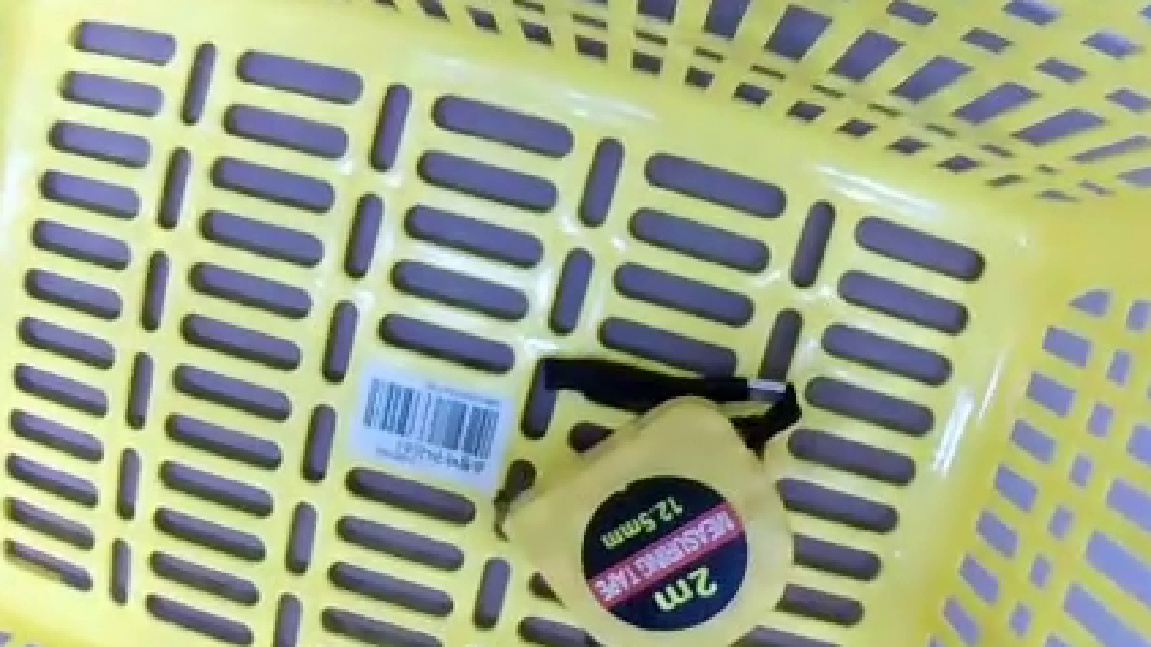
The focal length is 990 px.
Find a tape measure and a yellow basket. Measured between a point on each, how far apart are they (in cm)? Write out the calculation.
Tape measure: pixel (658, 541), depth ≈ 23.2 cm
Yellow basket: pixel (227, 77), depth ≈ 22.5 cm
Gap in the image plane ≈ 15.8 cm
Depth gap = 23.2 − 22.5 = 0.7 cm
Straight-line distance = √(gap in the image plane² + depth gap²) = √(15.8² + 0.7²) = 15.8 cm
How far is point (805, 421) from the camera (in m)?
0.249
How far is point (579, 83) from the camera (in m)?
0.225
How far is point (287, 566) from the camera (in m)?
0.258
